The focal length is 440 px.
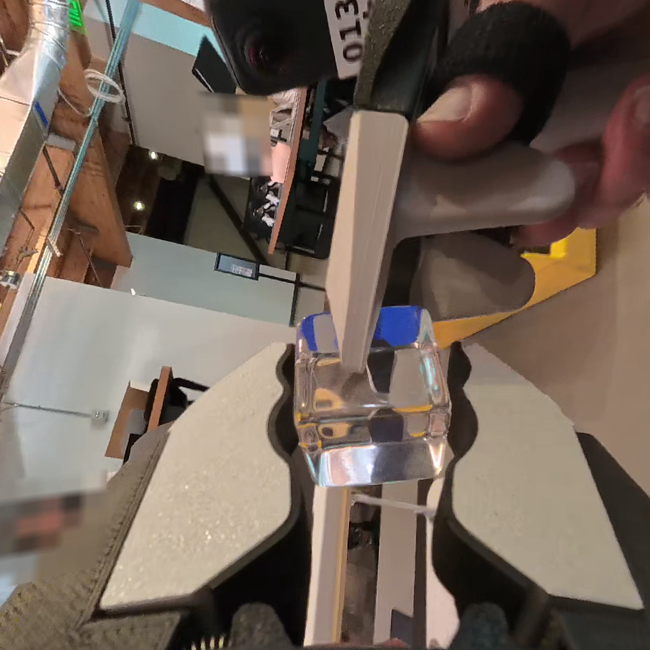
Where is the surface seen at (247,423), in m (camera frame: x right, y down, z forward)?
(-0.016, 0.022, 0.094)

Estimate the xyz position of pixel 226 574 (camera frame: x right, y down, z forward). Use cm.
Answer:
(-1.4, 3.7, 6.2)

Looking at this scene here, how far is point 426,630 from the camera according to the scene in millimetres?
453

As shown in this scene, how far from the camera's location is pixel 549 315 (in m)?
0.388

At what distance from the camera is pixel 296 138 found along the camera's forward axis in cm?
233.8

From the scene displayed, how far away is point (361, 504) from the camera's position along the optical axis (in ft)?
9.023

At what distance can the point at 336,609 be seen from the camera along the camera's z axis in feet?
1.087

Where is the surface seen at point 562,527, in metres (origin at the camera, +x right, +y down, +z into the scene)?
(0.039, 0.033, 0.063)

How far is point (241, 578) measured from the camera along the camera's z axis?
6.2 centimetres

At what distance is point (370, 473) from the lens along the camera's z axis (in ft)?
0.367

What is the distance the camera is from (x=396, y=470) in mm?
111

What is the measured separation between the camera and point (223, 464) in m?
0.083
